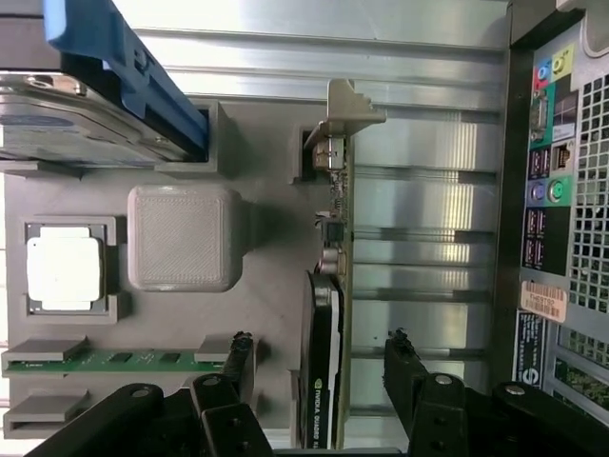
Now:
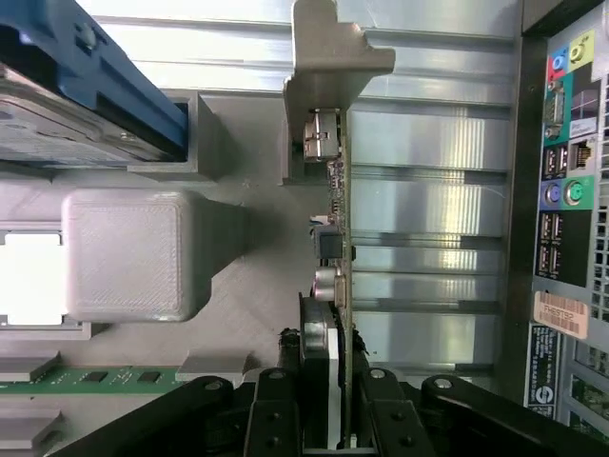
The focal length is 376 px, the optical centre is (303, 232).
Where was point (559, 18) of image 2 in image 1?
[542, 34]
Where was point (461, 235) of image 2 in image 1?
[455, 230]
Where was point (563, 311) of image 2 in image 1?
[546, 299]
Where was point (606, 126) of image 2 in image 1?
[583, 131]
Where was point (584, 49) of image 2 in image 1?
[564, 62]
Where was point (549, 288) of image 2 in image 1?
[534, 277]
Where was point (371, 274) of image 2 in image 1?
[372, 266]
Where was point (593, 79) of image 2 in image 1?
[572, 89]
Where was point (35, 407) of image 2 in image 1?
[65, 387]
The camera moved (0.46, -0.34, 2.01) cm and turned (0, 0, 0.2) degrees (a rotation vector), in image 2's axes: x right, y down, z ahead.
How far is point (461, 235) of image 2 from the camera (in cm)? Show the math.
Same point in image 1: (455, 230)
Lens distortion: small
Corrected for the turn = (455, 230) rotated by (0, 0, -0.2) degrees = (455, 229)
Disparity in x = 455 − 461 = -6 px, too small to triangulate
Depth ≈ 22.7 cm
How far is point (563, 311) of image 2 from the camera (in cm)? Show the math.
Same point in image 1: (546, 299)
Lens distortion: small
Corrected for the turn = (546, 299) rotated by (0, 0, -0.2) degrees = (546, 298)
Disparity in x = 546 − 563 = -17 px
Pixels from centre = 546 − 303 = 243 px
Depth = (focal length × move right − pixels from centre × move ahead) ÷ disparity = (376 × 0.46 − 243 × 2.01) ÷ (-17) = (172.96 − 488.43) ÷ (-17) = -315.47 ÷ (-17) = 18.6 cm
